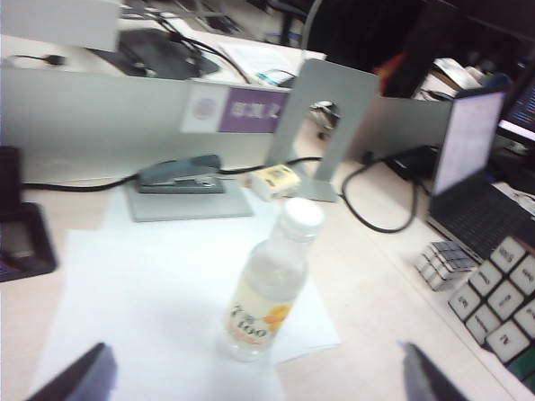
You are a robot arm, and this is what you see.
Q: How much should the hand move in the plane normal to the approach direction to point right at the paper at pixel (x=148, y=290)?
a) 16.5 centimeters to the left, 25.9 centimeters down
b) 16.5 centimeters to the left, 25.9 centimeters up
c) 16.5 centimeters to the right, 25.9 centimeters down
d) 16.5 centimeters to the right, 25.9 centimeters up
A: a
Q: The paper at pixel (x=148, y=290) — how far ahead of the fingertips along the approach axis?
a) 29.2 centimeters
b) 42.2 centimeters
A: a
